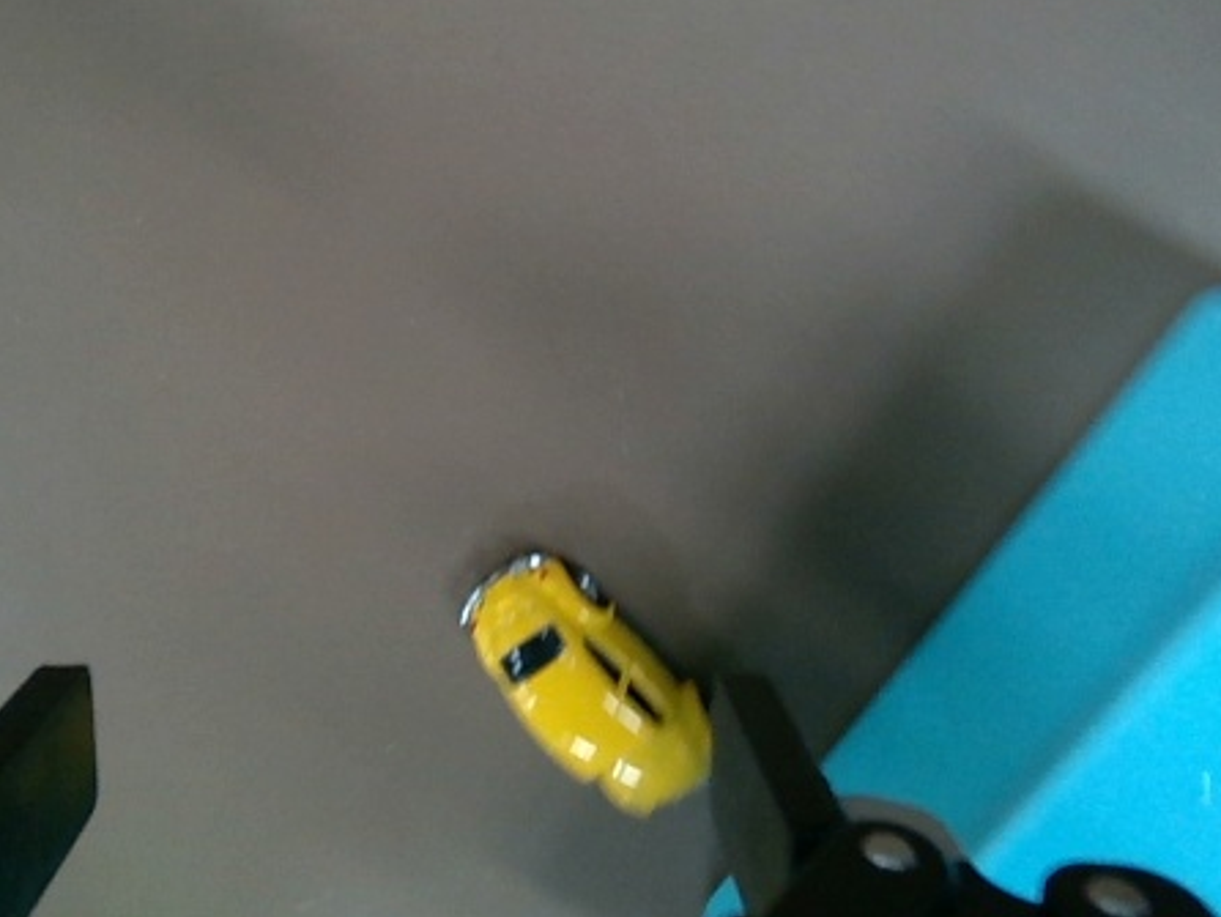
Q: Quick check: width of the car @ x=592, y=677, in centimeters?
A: 5.0 centimeters
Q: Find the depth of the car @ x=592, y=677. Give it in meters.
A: 0.354 meters
